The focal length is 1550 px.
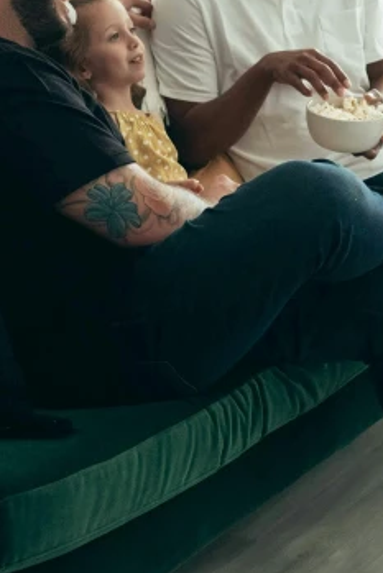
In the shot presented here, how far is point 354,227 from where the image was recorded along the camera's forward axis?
2103 millimetres

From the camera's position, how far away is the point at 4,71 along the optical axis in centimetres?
204

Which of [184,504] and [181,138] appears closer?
[184,504]

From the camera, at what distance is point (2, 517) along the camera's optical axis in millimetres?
1808

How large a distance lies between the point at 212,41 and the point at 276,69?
0.19 meters

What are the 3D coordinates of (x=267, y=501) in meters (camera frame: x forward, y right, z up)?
(2.53, 0.12, -0.35)

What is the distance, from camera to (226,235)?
2.09 meters

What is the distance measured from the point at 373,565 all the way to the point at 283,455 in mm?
240

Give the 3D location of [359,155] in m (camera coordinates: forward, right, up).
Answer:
(2.72, 0.30, 0.23)

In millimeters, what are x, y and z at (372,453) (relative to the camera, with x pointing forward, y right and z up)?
(2809, 325, -301)

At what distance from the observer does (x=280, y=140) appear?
9.27ft

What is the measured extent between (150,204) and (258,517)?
2.39ft

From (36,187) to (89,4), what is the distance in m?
0.56

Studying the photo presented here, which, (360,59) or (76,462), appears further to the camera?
(360,59)

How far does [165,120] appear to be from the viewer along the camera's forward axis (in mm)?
2761

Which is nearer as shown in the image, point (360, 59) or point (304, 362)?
point (304, 362)

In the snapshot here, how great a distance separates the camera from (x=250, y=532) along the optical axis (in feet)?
8.33

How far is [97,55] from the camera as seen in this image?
8.16ft

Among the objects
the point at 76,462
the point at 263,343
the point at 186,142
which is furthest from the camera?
the point at 186,142

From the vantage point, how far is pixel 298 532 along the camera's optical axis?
254 centimetres

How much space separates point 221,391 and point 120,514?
294mm

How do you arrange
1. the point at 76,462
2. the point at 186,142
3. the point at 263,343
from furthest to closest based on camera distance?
the point at 186,142, the point at 263,343, the point at 76,462

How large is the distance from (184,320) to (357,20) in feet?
3.51
